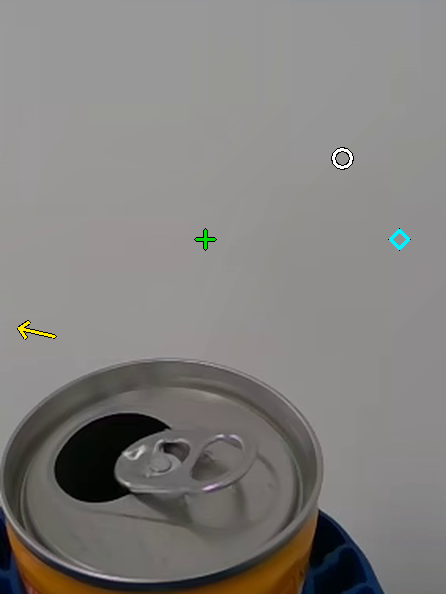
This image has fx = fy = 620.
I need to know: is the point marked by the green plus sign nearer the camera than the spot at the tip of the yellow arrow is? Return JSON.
{"result": true}
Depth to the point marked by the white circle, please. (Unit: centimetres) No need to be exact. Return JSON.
{"result_cm": 22}
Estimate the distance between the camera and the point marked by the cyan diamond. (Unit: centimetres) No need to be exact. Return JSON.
{"result_cm": 22}
